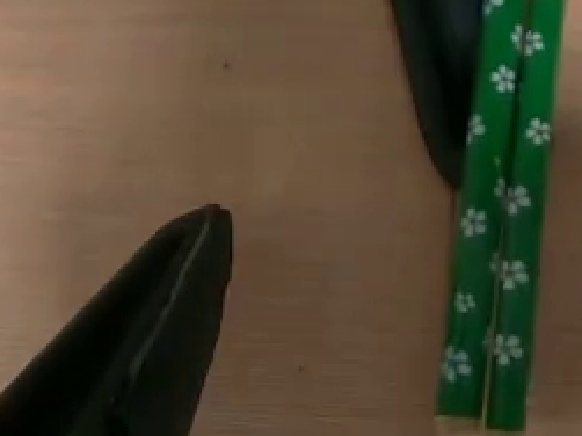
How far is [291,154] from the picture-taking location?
0.15m

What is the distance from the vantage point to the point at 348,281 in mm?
147

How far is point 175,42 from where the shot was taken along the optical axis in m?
0.15

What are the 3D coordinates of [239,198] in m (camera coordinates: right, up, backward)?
(-0.009, 0.004, -0.150)

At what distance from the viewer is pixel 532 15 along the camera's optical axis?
0.14 m

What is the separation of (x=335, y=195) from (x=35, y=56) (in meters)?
0.06

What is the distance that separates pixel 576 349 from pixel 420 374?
3.1cm

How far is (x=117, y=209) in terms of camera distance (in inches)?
6.00

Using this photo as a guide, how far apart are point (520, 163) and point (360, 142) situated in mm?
32

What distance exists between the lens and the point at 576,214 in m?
0.14

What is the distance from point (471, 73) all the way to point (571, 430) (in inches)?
2.86

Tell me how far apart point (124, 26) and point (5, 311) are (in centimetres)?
5.7

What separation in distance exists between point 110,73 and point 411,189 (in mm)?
61

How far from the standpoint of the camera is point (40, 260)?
0.15 metres

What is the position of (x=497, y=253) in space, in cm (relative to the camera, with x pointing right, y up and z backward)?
(3.9, -0.7, -13.8)

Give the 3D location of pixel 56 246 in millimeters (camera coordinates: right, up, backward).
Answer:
(-42, -6, -153)

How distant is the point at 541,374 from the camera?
141 millimetres

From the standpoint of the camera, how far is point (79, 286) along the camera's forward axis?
151 mm
